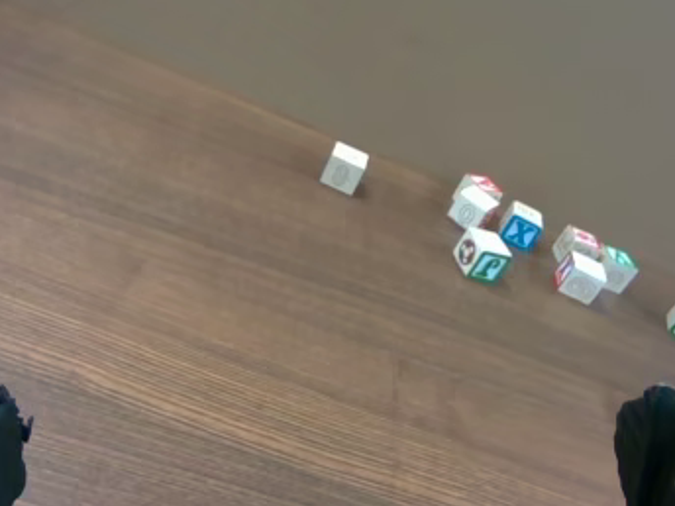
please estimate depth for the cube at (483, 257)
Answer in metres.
roughly 0.502 m

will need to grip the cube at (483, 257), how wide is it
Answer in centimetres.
roughly 4.3 cm

